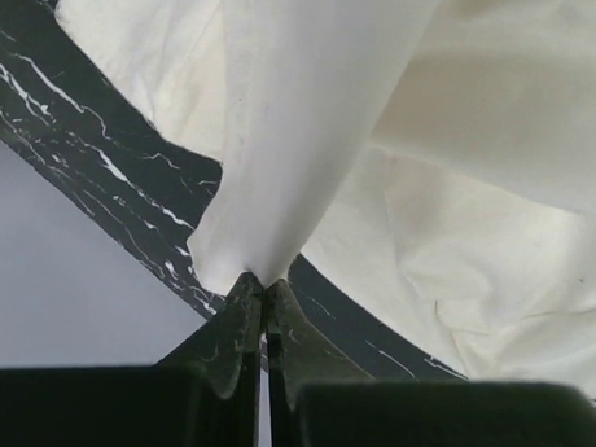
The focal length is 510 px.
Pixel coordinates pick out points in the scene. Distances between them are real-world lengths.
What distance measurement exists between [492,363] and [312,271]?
110 millimetres

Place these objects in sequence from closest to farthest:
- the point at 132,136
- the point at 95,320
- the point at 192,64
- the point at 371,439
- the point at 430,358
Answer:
1. the point at 371,439
2. the point at 192,64
3. the point at 430,358
4. the point at 132,136
5. the point at 95,320

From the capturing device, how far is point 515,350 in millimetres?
221

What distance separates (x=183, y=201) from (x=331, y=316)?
0.403 feet

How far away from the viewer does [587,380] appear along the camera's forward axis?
206 mm

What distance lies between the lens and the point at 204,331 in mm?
97

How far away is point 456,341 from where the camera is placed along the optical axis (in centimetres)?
23.4

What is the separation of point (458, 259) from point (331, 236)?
59mm

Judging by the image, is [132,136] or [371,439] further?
[132,136]

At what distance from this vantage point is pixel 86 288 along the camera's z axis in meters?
0.48

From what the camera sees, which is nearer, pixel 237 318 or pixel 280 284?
pixel 237 318

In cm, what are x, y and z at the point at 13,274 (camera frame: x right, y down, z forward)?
(-27.1, 4.8, 46.6)

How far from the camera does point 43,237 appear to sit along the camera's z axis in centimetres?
49.2

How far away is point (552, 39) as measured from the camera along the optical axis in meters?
0.13

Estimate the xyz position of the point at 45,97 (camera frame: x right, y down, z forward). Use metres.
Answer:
(-0.181, -0.090, 0.352)

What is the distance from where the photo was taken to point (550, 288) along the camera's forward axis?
0.19 m

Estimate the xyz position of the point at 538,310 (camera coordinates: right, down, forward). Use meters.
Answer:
(0.093, 0.034, 0.199)

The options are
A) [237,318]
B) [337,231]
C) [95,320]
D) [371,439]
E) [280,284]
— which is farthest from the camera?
[95,320]

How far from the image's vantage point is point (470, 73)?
14.8 centimetres

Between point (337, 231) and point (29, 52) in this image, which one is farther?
point (29, 52)

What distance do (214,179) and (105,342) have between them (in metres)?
0.26

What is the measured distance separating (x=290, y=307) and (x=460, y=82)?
0.287 ft
